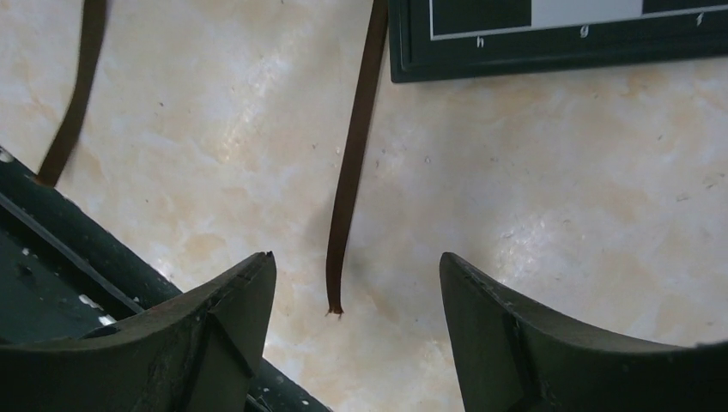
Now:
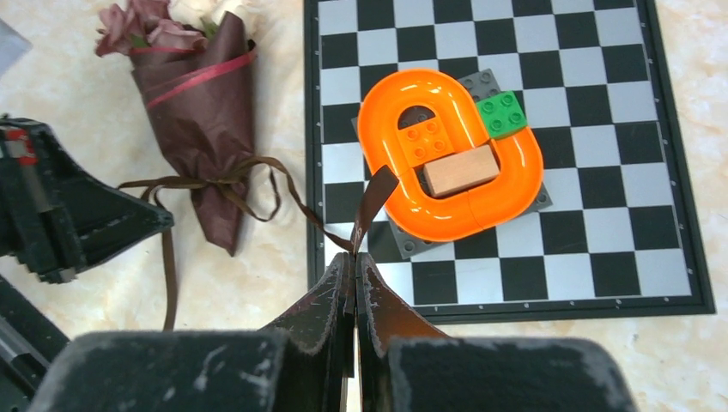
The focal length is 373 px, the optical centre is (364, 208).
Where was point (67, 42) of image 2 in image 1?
out of view
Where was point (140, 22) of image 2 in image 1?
out of view
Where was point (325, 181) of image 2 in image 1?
out of view
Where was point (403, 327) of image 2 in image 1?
on the gripper
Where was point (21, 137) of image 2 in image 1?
moved
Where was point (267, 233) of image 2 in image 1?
out of view
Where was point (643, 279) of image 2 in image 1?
out of view
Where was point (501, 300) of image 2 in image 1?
out of view
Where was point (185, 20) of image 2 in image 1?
out of view
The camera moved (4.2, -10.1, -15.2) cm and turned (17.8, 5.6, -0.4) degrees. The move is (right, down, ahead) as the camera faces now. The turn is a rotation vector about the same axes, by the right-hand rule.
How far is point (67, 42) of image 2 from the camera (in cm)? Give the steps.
Match in image 1: out of view, so can't triangulate
Estimated depth: about 39.3 cm
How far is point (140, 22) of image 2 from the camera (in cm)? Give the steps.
Match in image 1: out of view, so can't triangulate
Estimated depth: about 33.9 cm
